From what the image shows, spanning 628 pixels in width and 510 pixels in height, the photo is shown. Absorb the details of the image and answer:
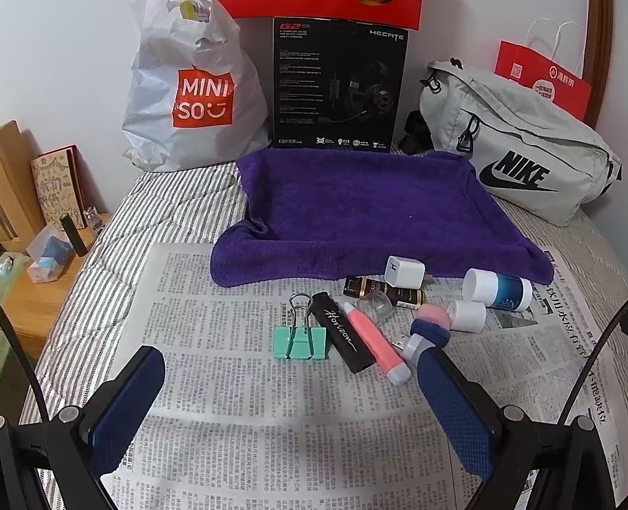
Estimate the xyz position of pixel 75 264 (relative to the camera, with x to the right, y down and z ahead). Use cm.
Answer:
(-52.8, 1.8, 51.7)

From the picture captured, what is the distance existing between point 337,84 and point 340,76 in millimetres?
15

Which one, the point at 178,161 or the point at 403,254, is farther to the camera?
the point at 178,161

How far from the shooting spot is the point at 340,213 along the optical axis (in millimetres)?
369

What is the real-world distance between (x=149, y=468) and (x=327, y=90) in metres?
0.53

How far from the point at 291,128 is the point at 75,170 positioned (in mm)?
542

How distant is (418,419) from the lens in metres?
0.20

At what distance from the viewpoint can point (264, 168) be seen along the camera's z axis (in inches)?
15.68

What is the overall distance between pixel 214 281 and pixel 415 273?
7.53 inches

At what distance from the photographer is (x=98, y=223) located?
21.70 inches

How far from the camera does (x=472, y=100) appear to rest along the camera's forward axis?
1.283 feet

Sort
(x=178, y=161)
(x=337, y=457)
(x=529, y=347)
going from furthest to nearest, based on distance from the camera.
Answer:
(x=178, y=161)
(x=529, y=347)
(x=337, y=457)

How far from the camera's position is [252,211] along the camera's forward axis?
319 mm

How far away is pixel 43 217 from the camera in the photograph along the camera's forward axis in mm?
570

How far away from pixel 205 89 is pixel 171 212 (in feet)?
0.58

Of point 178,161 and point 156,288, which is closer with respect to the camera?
point 156,288

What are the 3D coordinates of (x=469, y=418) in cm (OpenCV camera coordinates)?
(4.5, 4.6, 6.9)

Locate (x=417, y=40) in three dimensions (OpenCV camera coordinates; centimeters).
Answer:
(20.7, -41.1, 44.8)

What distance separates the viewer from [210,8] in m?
0.26

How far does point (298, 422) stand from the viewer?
192 mm

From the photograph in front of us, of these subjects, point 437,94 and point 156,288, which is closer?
point 156,288

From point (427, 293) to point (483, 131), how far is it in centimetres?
30.0

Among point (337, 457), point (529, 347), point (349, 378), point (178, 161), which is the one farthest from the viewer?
point (178, 161)
